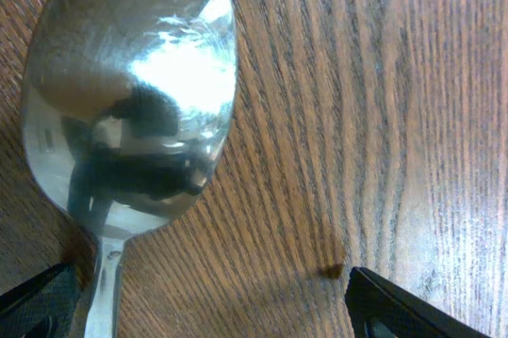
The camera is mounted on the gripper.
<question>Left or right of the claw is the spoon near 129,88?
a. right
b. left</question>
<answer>b.</answer>
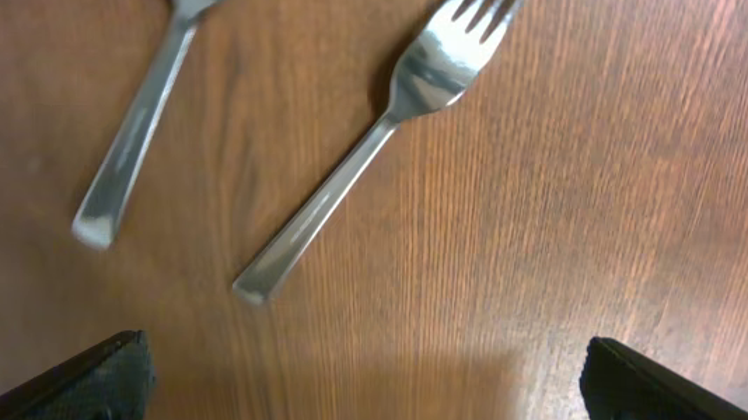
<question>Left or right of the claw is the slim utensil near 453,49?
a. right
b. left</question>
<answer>a.</answer>
